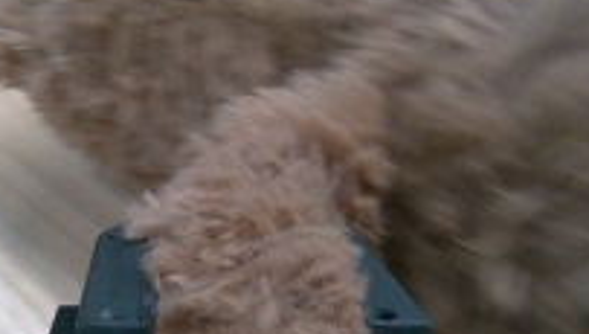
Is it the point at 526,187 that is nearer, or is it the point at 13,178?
the point at 526,187

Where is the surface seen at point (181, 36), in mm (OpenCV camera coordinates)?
(-28, -32, 158)

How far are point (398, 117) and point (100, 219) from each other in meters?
0.13

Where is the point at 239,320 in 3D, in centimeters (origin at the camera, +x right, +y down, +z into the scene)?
(-0.6, 1.7, 6.8)

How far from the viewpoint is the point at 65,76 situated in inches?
6.59

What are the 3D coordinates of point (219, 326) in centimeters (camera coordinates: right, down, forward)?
(-0.8, 1.8, 6.8)

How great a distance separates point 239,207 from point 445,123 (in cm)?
3.7

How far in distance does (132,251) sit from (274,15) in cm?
7.9

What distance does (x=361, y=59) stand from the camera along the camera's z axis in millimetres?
117

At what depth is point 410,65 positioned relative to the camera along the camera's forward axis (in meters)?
0.11

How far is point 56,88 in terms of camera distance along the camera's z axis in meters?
0.17

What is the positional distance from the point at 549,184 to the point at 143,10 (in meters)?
0.11

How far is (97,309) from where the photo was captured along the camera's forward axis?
2.80 inches

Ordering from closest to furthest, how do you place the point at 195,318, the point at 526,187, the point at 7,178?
the point at 195,318 < the point at 526,187 < the point at 7,178

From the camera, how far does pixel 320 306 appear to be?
7.2 centimetres

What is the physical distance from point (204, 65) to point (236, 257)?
0.292ft

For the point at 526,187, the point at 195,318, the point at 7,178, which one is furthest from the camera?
the point at 7,178

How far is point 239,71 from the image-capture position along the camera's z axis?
149mm

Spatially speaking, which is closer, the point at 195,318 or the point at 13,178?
the point at 195,318

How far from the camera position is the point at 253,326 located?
0.224 ft

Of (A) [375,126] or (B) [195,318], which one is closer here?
(B) [195,318]

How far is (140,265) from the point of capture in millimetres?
80

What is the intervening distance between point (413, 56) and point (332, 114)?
16mm
